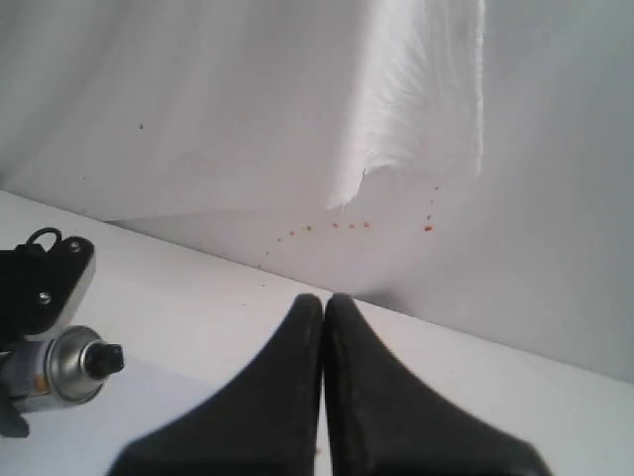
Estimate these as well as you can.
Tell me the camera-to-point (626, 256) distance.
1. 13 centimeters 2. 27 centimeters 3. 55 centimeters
3. 55 centimeters
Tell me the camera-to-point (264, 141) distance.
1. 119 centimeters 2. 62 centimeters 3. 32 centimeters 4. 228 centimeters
2. 62 centimeters
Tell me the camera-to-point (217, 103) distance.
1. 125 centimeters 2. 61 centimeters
2. 61 centimeters
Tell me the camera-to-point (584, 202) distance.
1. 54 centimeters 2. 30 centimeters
1. 54 centimeters
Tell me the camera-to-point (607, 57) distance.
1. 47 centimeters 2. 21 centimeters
1. 47 centimeters
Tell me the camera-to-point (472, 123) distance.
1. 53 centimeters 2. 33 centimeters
1. 53 centimeters
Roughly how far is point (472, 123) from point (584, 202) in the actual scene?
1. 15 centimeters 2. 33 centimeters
1. 15 centimeters
